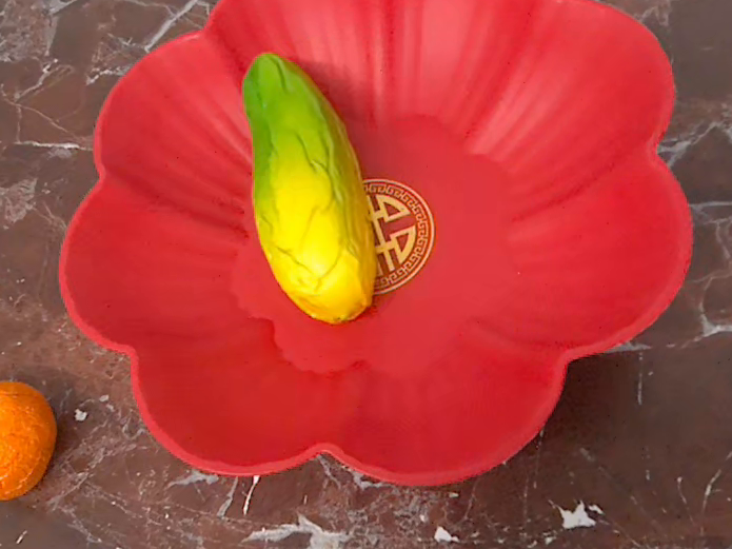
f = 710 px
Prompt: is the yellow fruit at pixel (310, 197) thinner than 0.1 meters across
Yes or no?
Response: yes

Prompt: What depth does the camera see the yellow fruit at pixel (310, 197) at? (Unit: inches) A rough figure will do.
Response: From where the picture was taken, the yellow fruit at pixel (310, 197) is about 12 inches away.

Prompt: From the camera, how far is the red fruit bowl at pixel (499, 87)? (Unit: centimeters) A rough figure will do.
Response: Seen from the camera, the red fruit bowl at pixel (499, 87) lies at a depth of 33 centimeters.

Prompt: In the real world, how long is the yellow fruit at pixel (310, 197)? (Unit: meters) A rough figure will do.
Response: Physically, the yellow fruit at pixel (310, 197) is about 0.11 meters in length.

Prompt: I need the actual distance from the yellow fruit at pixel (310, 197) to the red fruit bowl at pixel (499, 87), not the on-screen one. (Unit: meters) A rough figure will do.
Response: A straight line from the yellow fruit at pixel (310, 197) to the red fruit bowl at pixel (499, 87) would be 0.11 meters long.

